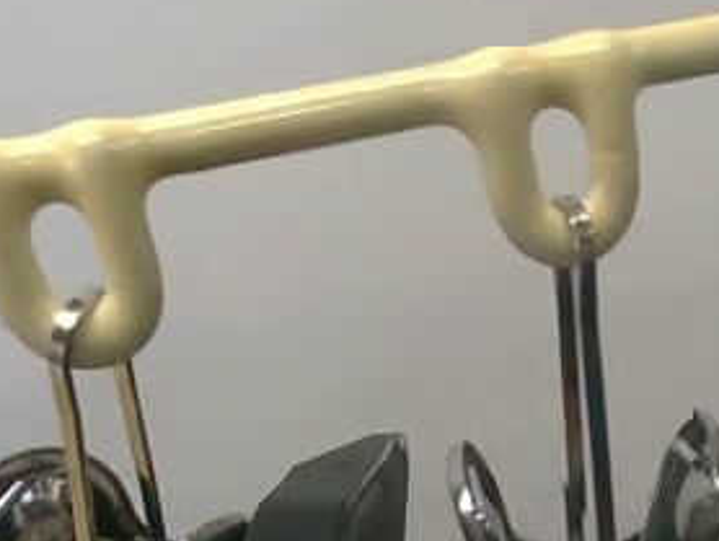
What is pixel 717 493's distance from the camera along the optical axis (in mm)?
92

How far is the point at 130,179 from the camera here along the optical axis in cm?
12.3

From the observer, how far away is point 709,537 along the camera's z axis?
94mm

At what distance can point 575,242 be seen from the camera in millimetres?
119

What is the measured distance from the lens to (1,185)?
12.3 cm
